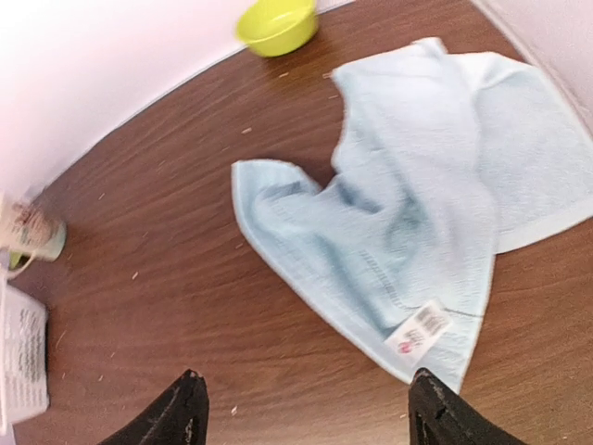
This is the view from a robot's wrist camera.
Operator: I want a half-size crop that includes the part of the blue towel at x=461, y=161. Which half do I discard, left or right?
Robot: Left
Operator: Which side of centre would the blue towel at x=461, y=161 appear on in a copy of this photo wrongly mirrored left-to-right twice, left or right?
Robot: Right
